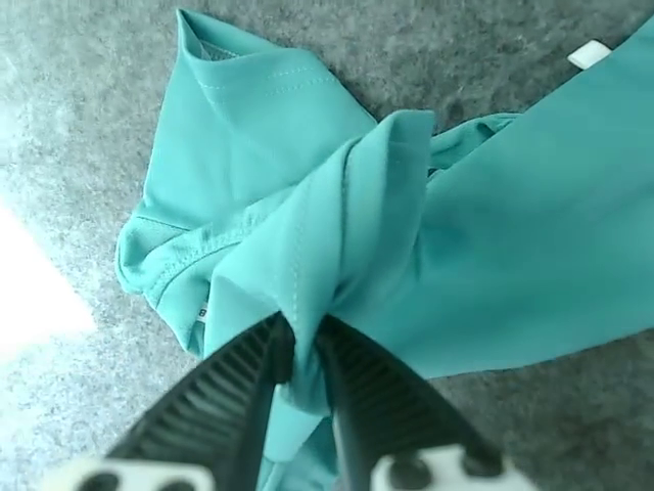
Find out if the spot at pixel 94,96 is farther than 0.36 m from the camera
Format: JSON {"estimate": false}
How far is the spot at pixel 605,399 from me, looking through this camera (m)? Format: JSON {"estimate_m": 0.199}
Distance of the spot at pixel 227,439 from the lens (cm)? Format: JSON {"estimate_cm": 8.5}
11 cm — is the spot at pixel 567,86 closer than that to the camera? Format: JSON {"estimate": false}
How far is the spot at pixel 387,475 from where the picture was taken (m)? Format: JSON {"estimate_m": 0.073}
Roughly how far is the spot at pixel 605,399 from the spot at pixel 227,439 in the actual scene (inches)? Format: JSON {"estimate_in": 7.2}
